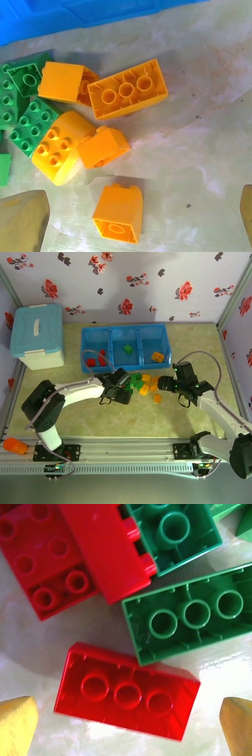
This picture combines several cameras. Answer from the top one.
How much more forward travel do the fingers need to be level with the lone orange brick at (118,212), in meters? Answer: ~0.058 meters
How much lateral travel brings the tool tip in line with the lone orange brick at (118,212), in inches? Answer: 0.7 inches to the left
